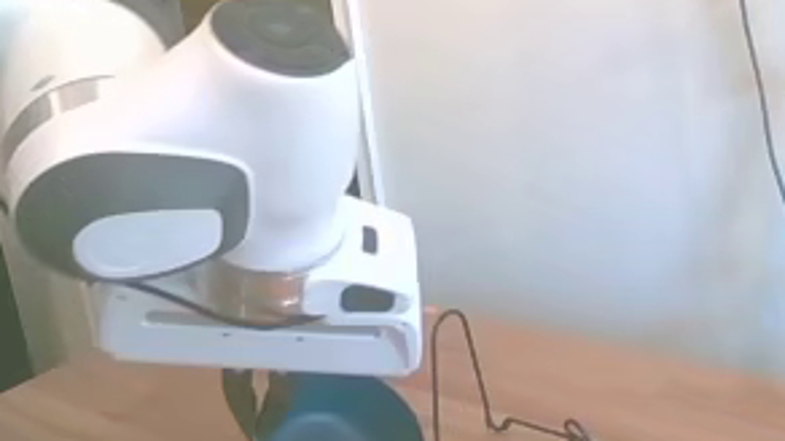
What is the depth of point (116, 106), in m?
0.499
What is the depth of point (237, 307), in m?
0.596
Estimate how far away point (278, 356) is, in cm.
66.1
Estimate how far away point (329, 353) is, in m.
0.662
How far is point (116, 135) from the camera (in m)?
0.492
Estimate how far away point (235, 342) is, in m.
0.652
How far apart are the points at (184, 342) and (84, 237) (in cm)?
17.5
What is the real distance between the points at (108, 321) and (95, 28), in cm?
18.6
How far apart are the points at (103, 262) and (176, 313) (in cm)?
13.6
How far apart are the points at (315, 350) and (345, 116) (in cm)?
19.1
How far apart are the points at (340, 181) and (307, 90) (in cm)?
6.8
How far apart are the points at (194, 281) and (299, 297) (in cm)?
7.1
